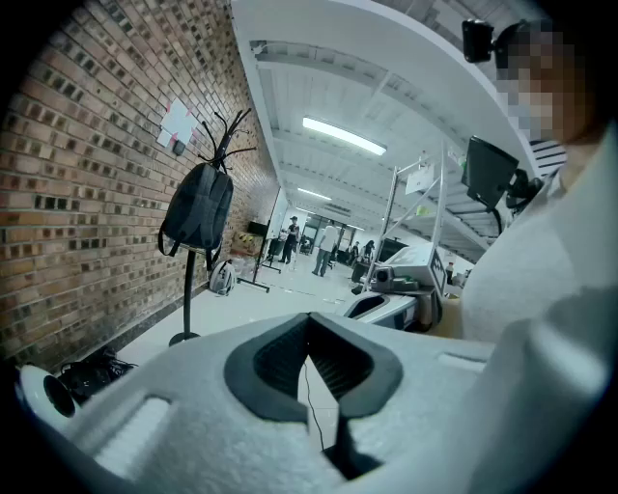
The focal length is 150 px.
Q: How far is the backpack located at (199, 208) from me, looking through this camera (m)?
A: 0.61
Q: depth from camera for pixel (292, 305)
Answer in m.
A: 2.19
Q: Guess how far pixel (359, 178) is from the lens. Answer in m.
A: 3.42
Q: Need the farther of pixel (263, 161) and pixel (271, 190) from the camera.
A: pixel (271, 190)
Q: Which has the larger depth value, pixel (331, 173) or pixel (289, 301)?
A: pixel (331, 173)
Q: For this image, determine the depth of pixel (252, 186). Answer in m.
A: 2.39
